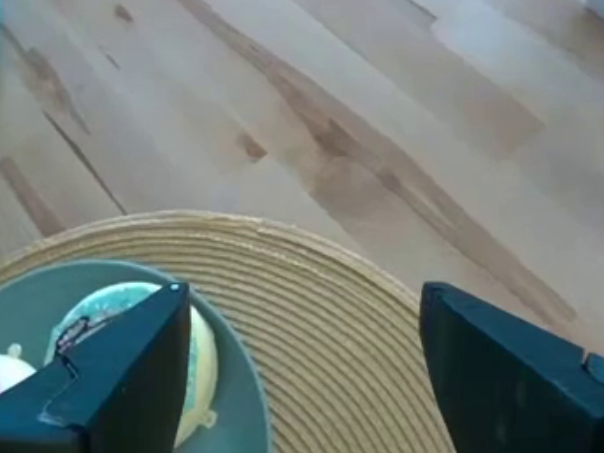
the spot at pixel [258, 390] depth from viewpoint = 0.261 m
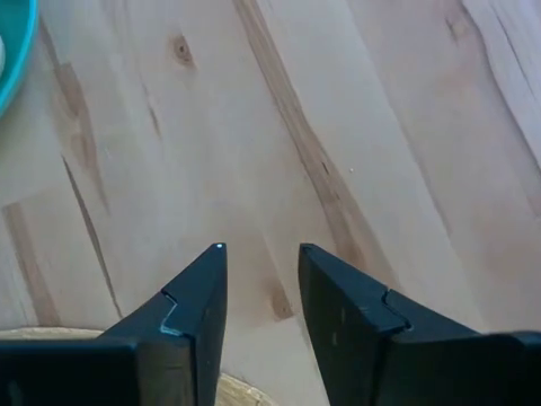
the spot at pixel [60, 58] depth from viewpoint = 0.194 m
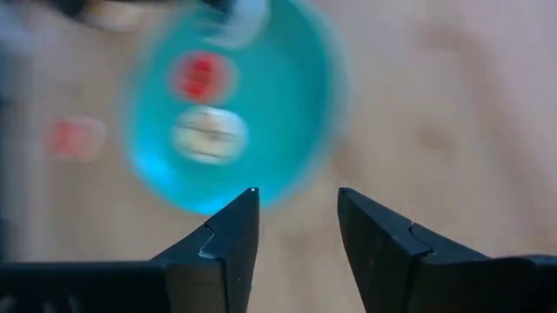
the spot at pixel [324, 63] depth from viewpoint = 0.221 m
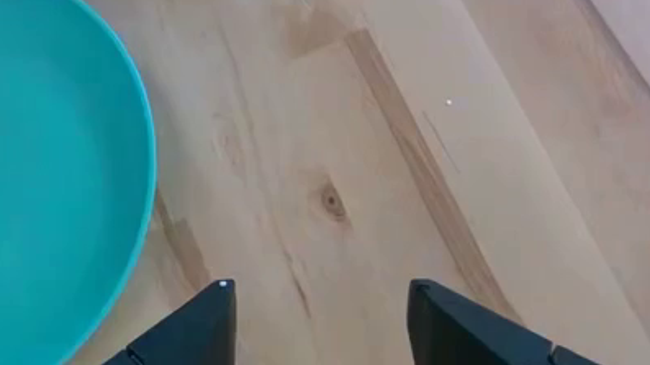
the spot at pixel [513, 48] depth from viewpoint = 0.247 m
